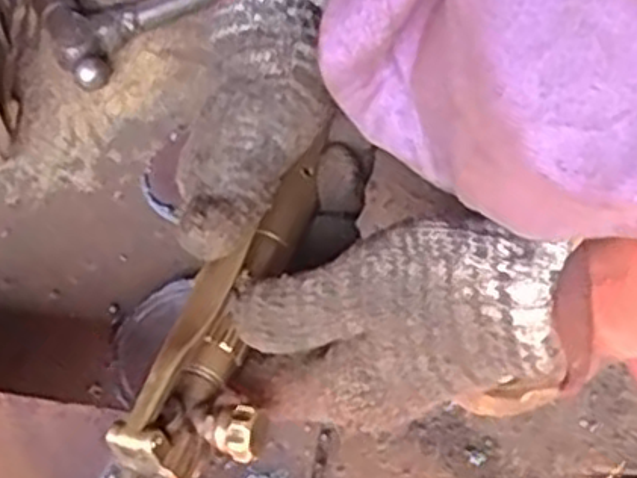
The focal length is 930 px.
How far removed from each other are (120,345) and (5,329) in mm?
73

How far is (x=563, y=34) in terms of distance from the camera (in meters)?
0.224

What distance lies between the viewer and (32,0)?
2.346 feet

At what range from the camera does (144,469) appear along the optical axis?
0.346 metres

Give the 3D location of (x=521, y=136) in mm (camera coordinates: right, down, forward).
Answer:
(52, -26, 238)

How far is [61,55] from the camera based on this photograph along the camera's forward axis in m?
0.670

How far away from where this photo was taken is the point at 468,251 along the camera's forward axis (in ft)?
1.103

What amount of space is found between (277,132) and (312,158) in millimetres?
43

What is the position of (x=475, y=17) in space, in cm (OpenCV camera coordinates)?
(3.9, -5.5, 22.9)

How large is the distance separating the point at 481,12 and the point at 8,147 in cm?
46.9

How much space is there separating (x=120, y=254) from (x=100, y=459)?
0.184m

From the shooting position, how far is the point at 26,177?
2.046 ft

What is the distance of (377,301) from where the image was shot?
13.26 inches

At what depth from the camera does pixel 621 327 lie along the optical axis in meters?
0.328

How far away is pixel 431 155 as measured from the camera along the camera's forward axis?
13.97 inches

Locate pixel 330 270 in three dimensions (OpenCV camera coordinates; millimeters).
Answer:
(5, 12, 351)

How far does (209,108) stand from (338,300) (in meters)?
0.118
